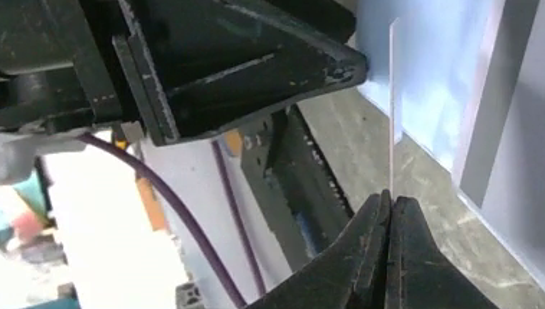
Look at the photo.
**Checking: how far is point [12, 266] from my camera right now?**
3060 mm

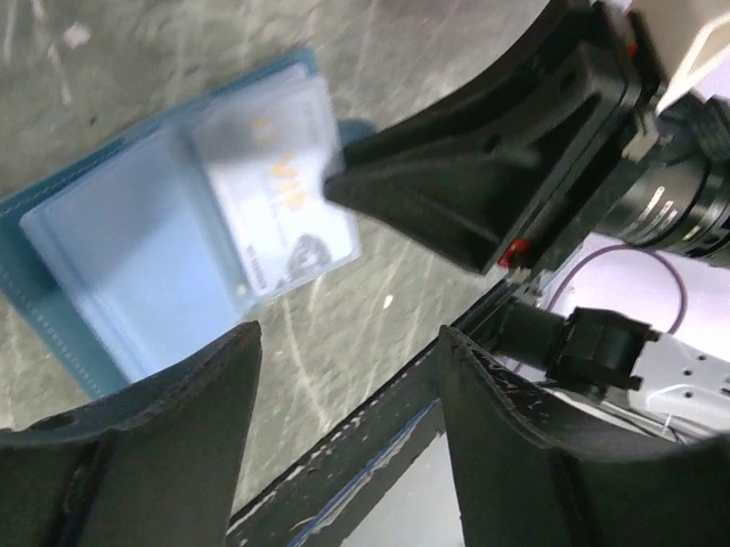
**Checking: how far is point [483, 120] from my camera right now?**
198 mm

